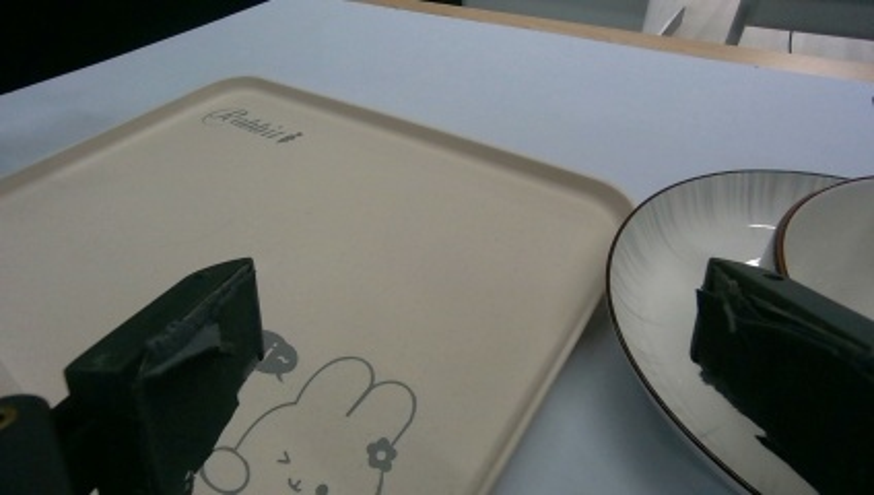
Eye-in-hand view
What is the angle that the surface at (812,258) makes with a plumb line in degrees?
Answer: 40
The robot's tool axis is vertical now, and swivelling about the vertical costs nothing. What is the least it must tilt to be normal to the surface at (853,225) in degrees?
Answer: 49
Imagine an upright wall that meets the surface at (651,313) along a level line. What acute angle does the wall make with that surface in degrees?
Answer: 66
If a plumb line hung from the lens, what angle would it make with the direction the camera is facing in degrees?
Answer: 46
